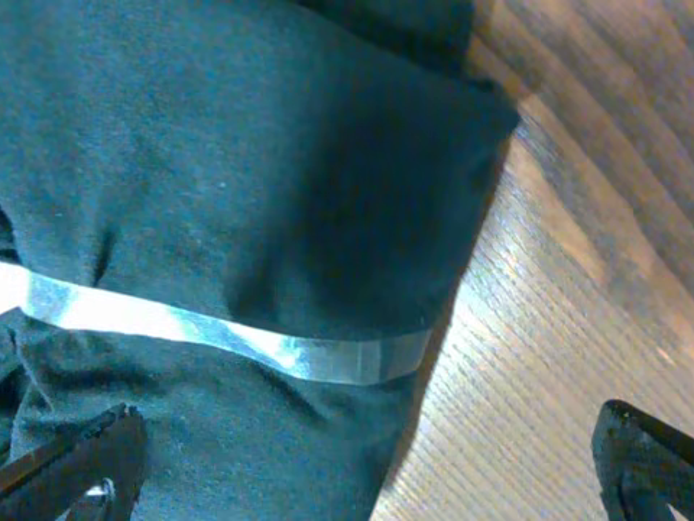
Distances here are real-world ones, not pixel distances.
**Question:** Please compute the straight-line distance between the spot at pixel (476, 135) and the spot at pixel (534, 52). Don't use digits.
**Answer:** Twenty-seven millimetres.

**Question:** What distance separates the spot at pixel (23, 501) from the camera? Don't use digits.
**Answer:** Sixty-four millimetres.

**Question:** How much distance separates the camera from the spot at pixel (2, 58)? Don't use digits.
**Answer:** One hundred sixteen millimetres.

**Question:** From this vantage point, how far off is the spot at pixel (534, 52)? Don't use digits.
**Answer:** One hundred twenty-one millimetres.

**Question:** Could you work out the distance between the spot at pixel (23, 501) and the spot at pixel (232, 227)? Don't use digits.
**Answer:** Sixty-nine millimetres.

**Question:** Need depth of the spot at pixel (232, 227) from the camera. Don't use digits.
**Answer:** One hundred eighteen millimetres.

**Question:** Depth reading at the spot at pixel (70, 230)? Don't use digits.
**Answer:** One hundred twenty-six millimetres.

